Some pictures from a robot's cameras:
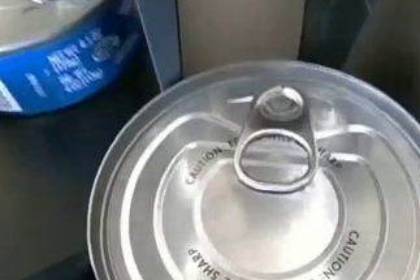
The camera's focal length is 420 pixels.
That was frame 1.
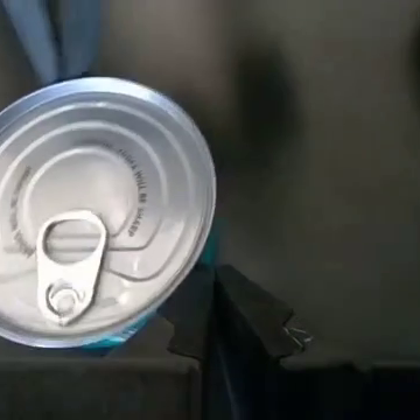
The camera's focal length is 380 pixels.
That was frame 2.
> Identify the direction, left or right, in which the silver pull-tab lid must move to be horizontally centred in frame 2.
Right.
